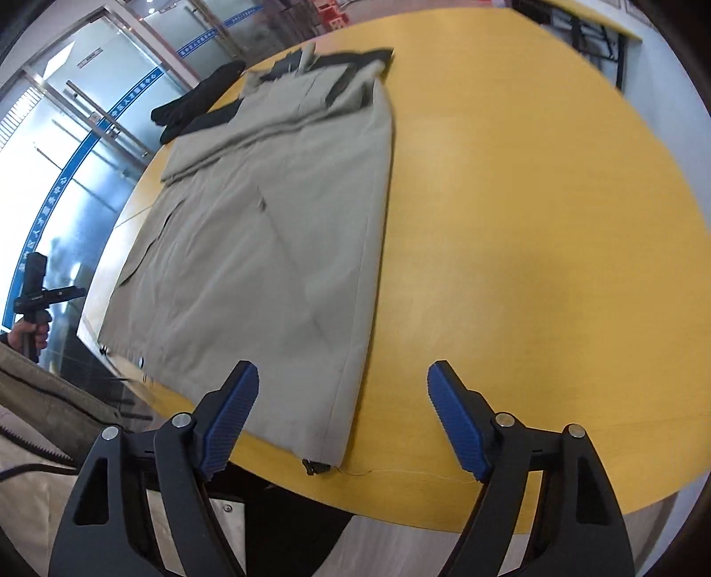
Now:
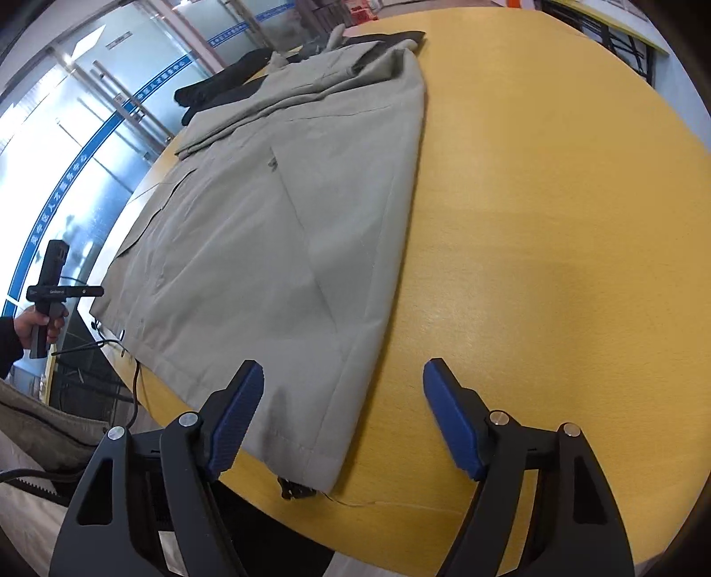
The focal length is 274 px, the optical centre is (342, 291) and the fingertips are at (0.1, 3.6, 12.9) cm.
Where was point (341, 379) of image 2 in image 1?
[339, 387]
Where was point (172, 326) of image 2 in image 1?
[193, 353]
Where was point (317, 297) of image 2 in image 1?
[314, 328]
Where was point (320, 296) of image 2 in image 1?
[316, 327]
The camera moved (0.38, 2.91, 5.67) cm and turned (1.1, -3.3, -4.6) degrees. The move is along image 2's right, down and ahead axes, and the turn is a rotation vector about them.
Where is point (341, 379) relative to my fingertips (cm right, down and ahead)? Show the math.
Match in image 1: (339, 387)
Lens distortion: too large to triangulate
Depth by eye: about 13.6 cm
Right of the camera = (x - centre x) * depth / focal length = (341 - 342) * 13.6 / 274 = 0.0 cm
Down from the camera = (y - centre y) * depth / focal length = (379 - 291) * 13.6 / 274 = 4.4 cm
Offset = (right, down, depth) - fingertips = (0.0, 4.4, 13.6) - (0.1, 3.6, 12.9) = (-0.1, 0.8, 0.7) cm
Would closing now pinch that exact spot? maybe
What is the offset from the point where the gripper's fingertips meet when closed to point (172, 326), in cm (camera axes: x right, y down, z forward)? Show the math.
Match in image 1: (193, 353)
Lens distortion: too large to triangulate
Depth by eye: about 21.8 cm
Right of the camera: about -15.9 cm
Down from the camera: about 3.2 cm
Offset = (right, down, depth) - fingertips = (-15.9, 3.2, 21.8) - (0.1, 3.6, 12.9) = (-16.0, -0.4, 8.9) cm
Would closing now pinch that exact spot? no
